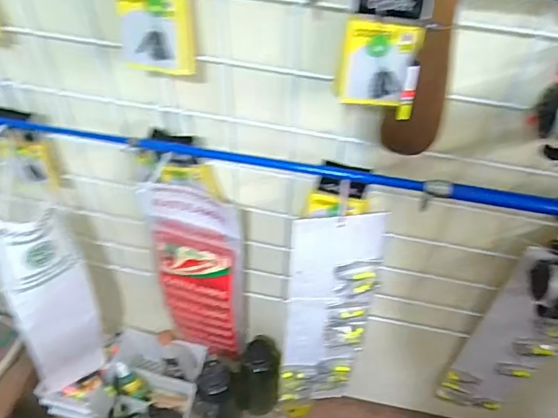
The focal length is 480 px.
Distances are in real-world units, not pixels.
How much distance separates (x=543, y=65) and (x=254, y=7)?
0.732 feet

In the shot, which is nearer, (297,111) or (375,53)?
(375,53)

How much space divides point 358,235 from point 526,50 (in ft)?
0.747

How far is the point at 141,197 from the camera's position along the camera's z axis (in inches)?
21.37

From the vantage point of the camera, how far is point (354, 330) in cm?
60.3

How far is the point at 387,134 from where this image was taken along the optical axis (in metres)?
0.416

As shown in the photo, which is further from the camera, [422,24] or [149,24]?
[149,24]

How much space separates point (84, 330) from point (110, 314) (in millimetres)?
141

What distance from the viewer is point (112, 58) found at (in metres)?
0.451

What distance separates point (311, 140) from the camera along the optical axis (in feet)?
1.513

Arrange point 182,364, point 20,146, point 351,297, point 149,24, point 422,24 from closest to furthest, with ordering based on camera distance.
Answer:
point 422,24 → point 149,24 → point 20,146 → point 351,297 → point 182,364

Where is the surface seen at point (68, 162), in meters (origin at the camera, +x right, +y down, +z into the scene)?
(-0.236, -0.051, 0.556)

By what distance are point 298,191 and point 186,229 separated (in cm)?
14.4

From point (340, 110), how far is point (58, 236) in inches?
13.55

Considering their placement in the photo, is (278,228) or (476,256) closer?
(476,256)

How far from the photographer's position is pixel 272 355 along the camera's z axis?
29.27 inches

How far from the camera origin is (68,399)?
0.773 m

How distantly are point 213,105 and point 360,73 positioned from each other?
0.155 meters

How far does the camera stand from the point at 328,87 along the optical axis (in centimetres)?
40.9

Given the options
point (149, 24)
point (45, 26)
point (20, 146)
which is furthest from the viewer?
point (20, 146)

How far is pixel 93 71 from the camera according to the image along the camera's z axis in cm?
46.4

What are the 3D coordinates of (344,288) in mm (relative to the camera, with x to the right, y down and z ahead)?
(76, 92, 550)

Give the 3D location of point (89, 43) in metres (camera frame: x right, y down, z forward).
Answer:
(-0.166, -0.145, 0.438)
